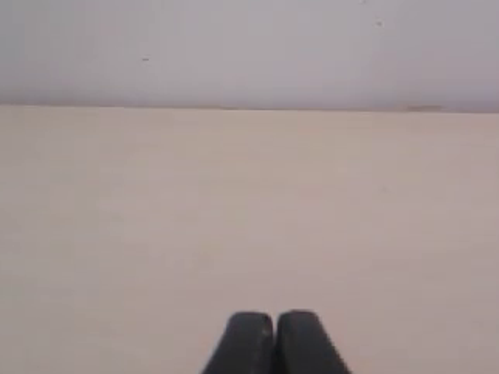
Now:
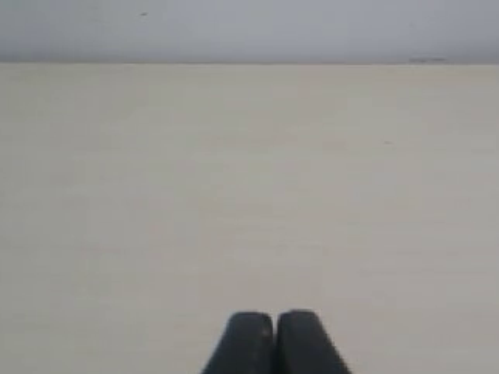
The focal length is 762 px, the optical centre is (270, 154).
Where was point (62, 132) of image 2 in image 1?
[63, 176]
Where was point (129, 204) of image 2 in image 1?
[128, 249]
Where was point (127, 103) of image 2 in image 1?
[128, 147]
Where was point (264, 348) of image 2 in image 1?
on the gripper
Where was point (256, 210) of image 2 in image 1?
[254, 257]
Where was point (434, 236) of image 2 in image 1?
[431, 285]
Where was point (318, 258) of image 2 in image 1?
[315, 306]
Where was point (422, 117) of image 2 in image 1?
[419, 164]
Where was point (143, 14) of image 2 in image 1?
[145, 60]
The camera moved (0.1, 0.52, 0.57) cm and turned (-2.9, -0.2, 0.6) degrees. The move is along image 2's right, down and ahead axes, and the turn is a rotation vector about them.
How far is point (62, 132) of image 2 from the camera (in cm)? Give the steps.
Same point in image 1: (63, 176)
Lens distortion: small
Corrected for the turn = (63, 176) rotated by (2.9, 0.2, -0.6) degrees = (66, 140)
Disparity in y = 140 - 132 = 8 px, too small to triangulate
Estimated depth ≈ 57.6 cm
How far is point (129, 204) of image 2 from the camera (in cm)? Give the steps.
Same point in image 1: (128, 249)
Lens distortion: small
Corrected for the turn = (128, 249) rotated by (2.9, 0.2, -0.6) degrees = (132, 211)
Disparity in y = 211 - 204 = 7 px, too small to triangulate
Estimated depth ≈ 49.3 cm
